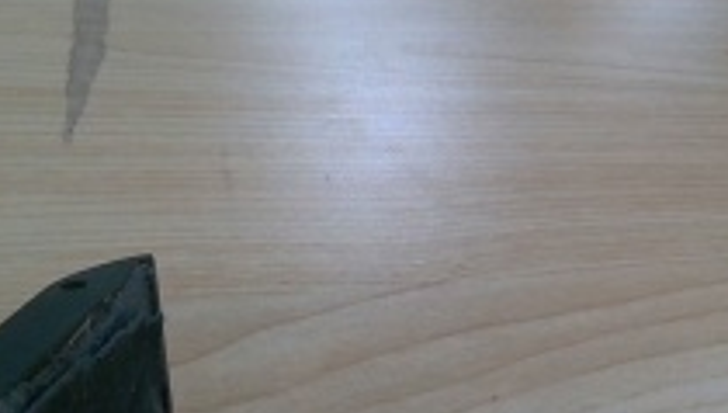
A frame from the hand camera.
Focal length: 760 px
How much farther off is the surface at (272,289) than the surface at (112,383) in centimeters? Digits only.
Answer: 7.2
How much farther off is the surface at (598,300) than the surface at (431,393) in centimeters? Digits only.
Answer: 2.3
How much farther off is the surface at (365,213) than the surface at (230,366) in centimeters? Digits only.
Answer: 3.5
Depth reading at the surface at (428,209) in centimeters? Digits only.
Answer: 17.7
What's the spatial distance between the surface at (272,289) and the surface at (365,213) in centimeters? Digits only.
Answer: 3.2
